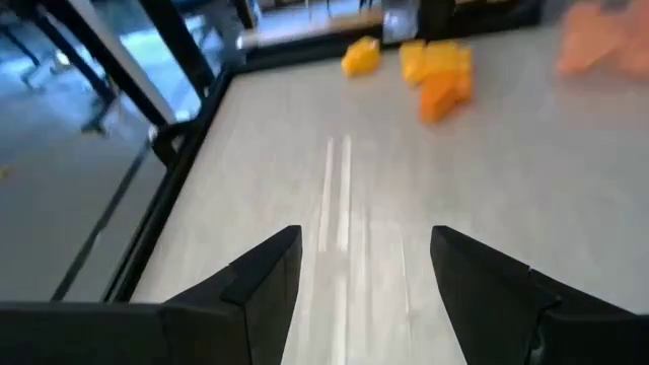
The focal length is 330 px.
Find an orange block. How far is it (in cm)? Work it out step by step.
Position in the image: (440, 85)
Endpoints: (439, 76), (439, 120)
Apparent size = 120 − 76 = 44 px
Real size ≈ 5.3 cm
Depth = focal length × real size / apparent size = 330 × 5.3 / 44 = 39.8 cm
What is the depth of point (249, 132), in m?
0.47
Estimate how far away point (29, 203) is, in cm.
197.8
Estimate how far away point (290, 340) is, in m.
0.28
